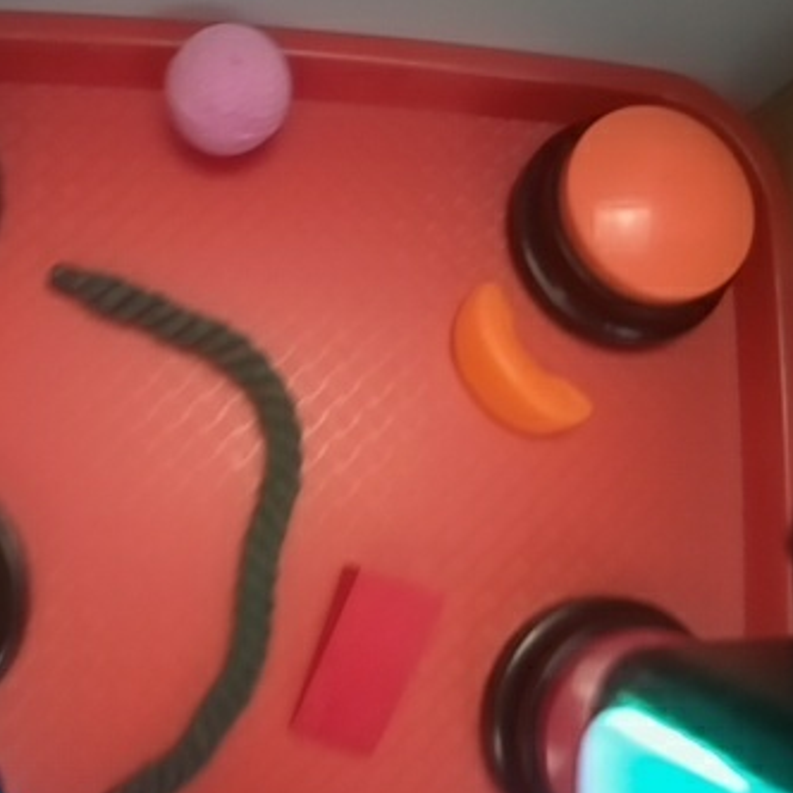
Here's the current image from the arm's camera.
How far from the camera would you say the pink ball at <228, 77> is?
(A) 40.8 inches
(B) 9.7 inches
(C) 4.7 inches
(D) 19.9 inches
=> B
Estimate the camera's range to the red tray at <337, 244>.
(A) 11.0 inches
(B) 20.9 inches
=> A
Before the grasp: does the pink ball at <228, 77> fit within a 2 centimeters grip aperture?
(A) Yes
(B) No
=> B
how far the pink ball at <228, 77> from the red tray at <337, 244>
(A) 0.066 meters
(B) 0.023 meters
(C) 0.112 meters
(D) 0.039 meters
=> A
